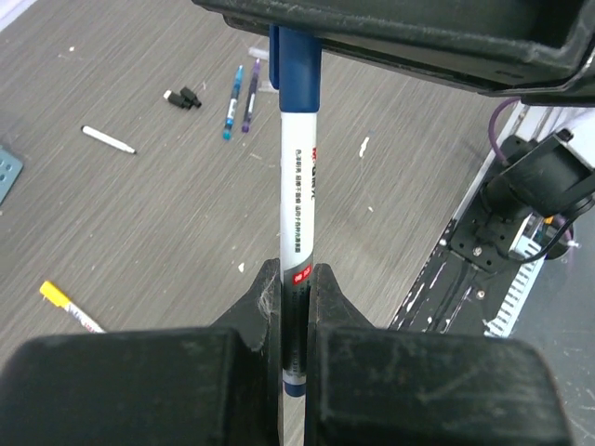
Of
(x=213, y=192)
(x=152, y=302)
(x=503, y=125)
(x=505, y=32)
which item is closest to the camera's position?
(x=505, y=32)

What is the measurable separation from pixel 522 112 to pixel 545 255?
0.216 metres

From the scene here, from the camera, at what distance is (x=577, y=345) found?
444 mm

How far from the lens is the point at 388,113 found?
1.724ft

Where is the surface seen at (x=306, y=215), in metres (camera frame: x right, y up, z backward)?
(0.002, 0.003, -0.105)

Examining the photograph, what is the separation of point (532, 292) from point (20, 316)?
0.632 metres

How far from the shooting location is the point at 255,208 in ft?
1.570

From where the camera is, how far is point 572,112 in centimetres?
53.2

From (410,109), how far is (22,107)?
552 mm

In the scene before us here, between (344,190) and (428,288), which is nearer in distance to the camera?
(428,288)

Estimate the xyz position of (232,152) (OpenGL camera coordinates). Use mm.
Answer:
(-89, 98, -499)

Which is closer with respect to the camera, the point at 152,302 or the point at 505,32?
the point at 505,32

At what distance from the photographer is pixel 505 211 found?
452mm

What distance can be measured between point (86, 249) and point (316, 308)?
1.483 feet

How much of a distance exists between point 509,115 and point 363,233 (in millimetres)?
293

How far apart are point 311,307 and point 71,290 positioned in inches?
17.66

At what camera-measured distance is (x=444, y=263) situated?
46.7 centimetres

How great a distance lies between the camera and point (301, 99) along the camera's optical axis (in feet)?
0.301

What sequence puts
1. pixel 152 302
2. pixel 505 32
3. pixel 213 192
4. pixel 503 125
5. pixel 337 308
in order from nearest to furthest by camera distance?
pixel 505 32, pixel 337 308, pixel 152 302, pixel 213 192, pixel 503 125

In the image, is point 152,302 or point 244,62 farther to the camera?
point 244,62

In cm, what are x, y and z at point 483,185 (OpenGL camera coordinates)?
(25.1, 5.3, -48.8)

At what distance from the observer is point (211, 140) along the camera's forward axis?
0.503 m

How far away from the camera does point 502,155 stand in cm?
50.6
